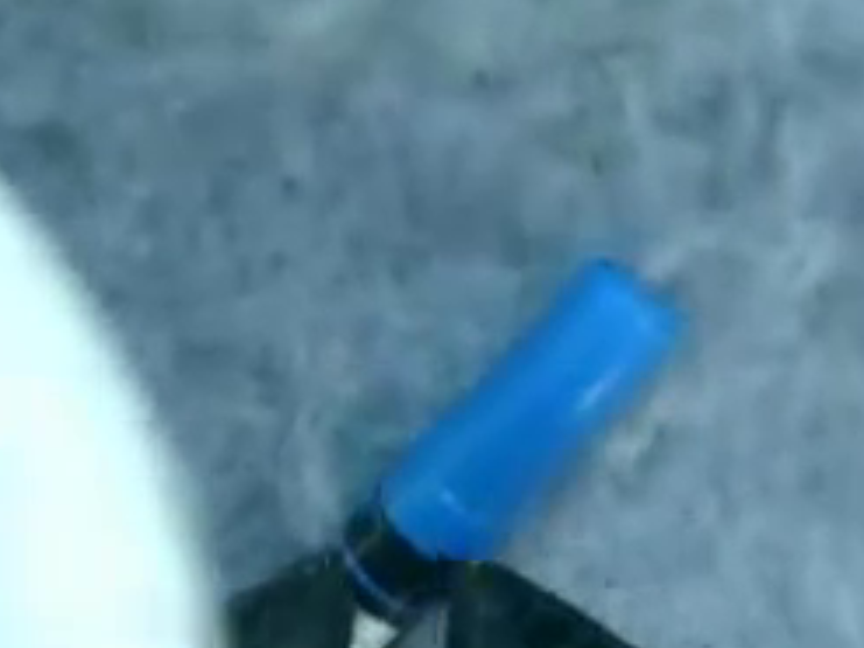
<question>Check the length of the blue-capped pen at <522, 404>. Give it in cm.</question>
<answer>about 3.5 cm</answer>
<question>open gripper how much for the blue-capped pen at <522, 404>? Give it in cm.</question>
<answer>about 1.0 cm</answer>
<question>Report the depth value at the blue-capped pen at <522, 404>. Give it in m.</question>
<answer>about 0.119 m</answer>
